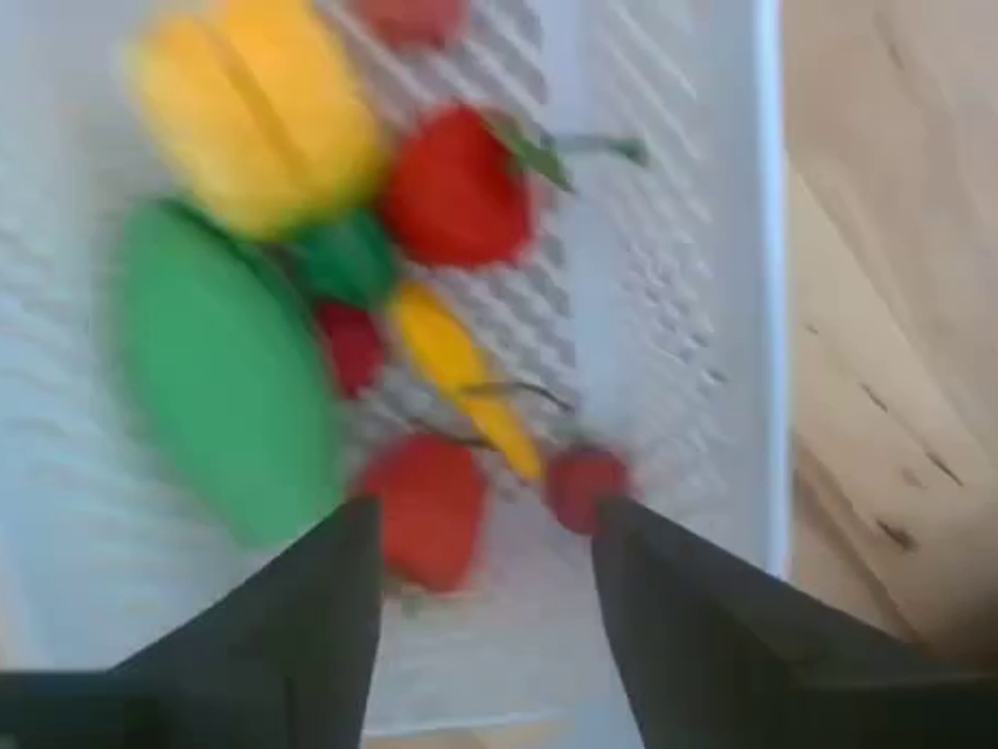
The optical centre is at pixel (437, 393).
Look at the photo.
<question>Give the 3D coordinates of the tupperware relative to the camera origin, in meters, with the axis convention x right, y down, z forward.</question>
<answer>(0.075, -0.039, 0.198)</answer>
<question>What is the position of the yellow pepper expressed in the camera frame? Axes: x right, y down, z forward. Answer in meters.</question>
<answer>(-0.036, -0.061, 0.148)</answer>
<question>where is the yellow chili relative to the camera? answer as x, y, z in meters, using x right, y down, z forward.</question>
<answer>(0.008, -0.007, 0.200)</answer>
